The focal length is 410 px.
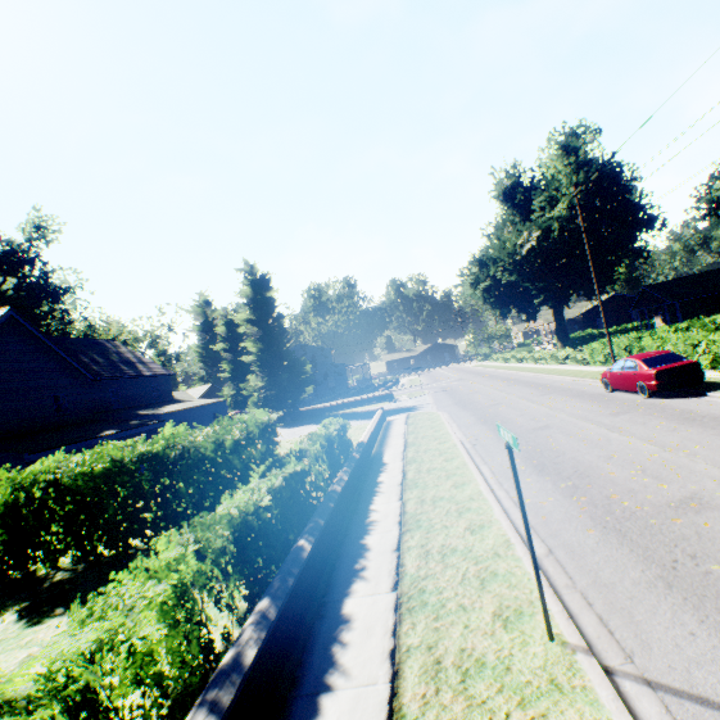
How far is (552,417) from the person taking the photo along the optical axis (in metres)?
16.3

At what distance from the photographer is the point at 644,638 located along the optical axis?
14.4 ft

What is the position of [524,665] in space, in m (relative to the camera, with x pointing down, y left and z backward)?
(3.19, -1.71, -4.24)

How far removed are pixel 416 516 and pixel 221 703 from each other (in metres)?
5.78

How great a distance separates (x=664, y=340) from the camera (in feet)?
70.7

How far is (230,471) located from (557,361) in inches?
1389

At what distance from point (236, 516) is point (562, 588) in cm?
461

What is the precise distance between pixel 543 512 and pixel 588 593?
8.96 ft

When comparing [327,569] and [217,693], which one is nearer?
[217,693]

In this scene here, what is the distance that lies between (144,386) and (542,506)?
3467cm

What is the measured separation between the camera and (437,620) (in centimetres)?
527

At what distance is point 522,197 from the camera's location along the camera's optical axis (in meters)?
47.2

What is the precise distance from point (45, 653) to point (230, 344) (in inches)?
2168

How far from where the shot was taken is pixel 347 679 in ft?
15.1

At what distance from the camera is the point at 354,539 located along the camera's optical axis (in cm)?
840

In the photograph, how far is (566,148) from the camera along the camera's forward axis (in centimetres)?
3837

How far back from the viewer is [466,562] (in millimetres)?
6527

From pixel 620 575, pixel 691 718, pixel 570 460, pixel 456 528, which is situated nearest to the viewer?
pixel 691 718

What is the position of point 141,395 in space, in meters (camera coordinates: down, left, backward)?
(3.05, 18.21, -34.51)

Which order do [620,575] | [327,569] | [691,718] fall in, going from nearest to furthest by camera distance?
[691,718] → [620,575] → [327,569]

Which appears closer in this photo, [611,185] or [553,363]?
[553,363]

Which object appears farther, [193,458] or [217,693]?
[193,458]

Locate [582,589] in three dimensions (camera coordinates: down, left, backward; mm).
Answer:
(3071, -2963, -5424)
